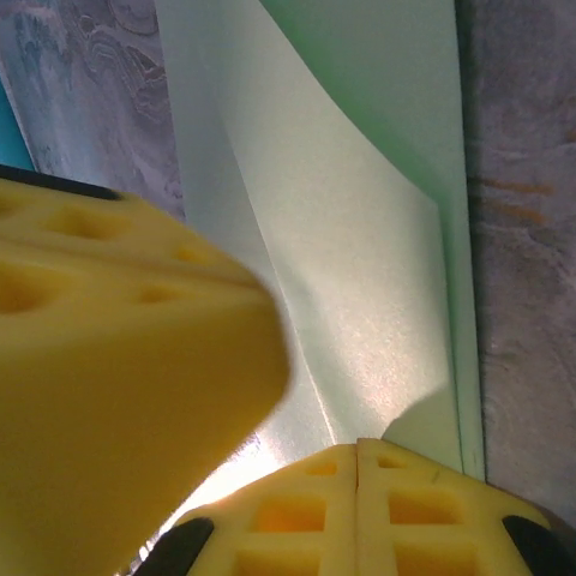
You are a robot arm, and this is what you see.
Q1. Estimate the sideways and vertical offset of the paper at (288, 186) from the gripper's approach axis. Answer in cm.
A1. 1.4 left and 5.0 up

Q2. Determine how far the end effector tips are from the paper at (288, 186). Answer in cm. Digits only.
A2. 5.8

